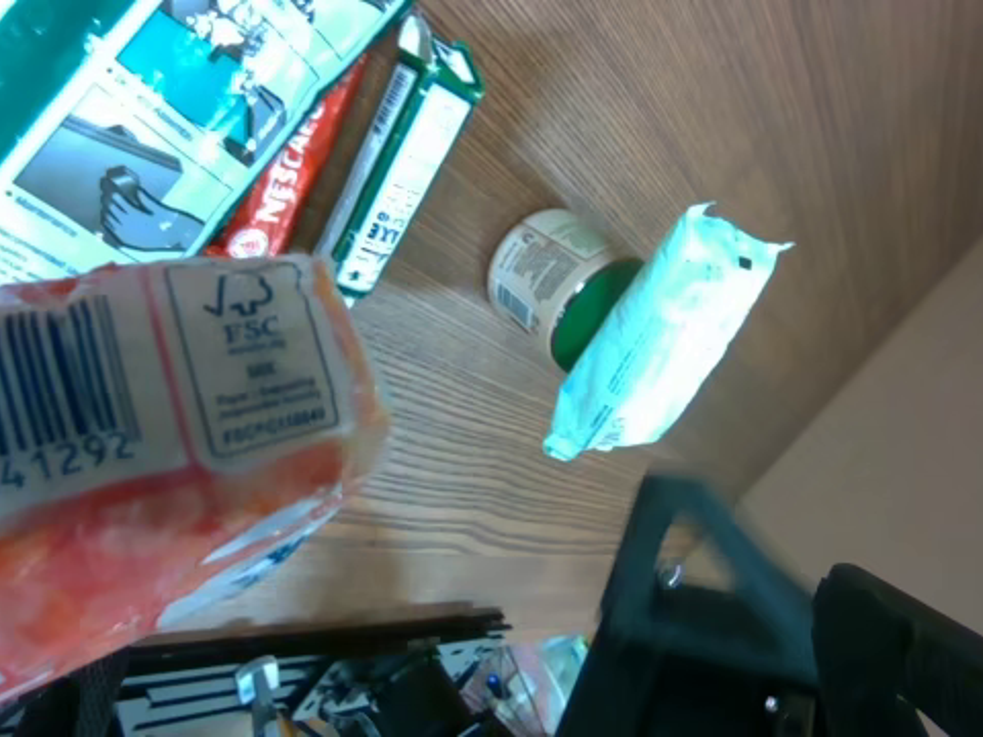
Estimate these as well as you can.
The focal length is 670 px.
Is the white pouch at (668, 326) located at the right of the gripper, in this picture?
Yep.

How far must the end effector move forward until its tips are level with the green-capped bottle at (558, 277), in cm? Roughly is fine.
23cm along the approach axis.

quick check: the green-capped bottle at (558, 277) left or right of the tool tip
The answer is right.

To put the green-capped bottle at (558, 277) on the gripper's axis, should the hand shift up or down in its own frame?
Move down.

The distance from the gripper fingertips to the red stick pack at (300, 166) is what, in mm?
It measures 195mm.

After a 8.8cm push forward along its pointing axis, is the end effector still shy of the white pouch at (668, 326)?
Yep.

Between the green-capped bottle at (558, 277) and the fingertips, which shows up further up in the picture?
In the picture, the green-capped bottle at (558, 277) appears further up.

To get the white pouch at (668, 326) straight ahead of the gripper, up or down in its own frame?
It's down.

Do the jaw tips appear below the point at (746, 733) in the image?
Nope.

